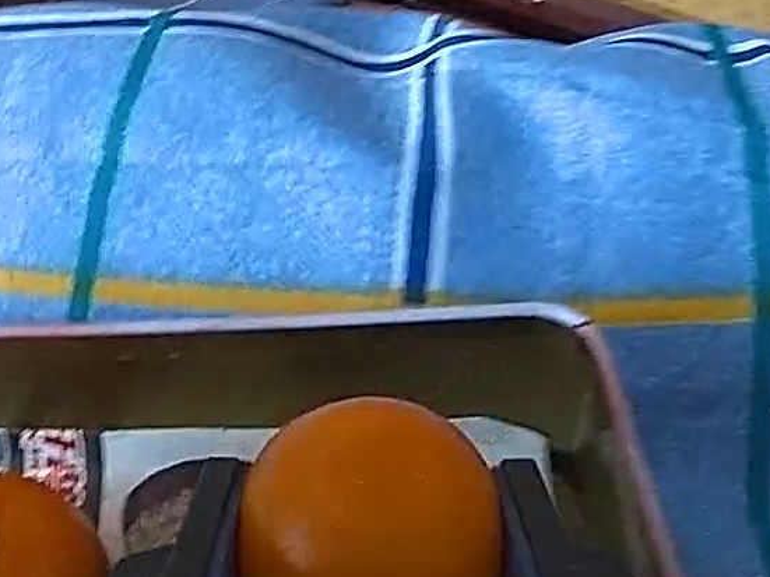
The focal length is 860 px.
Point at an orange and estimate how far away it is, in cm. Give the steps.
Location: (371, 512)
Opposite edges: (239, 541), (500, 541)
Size in pixels = 500 - 239 = 261 px
Actual size ≈ 3.3 cm
Depth = focal length · actual size / size in pixels = 860 · 3.3 / 261 = 10.9 cm
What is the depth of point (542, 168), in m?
0.193
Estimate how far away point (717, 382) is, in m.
0.172
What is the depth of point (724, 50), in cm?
20.5
